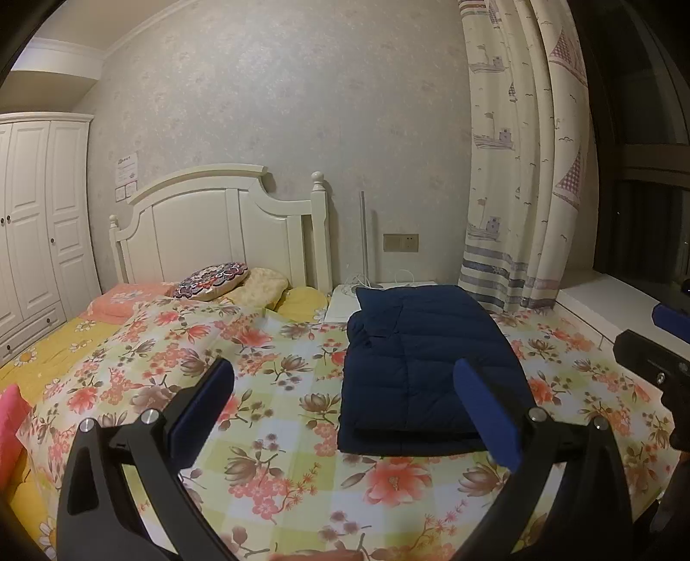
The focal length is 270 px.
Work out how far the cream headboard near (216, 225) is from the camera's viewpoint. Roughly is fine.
50 in

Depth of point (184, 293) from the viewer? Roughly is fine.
39 in

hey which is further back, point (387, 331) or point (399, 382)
point (387, 331)

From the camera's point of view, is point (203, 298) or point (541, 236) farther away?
point (203, 298)

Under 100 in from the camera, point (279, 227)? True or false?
true

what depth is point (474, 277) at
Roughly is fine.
39 in

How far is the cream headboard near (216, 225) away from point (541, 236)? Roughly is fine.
56 in

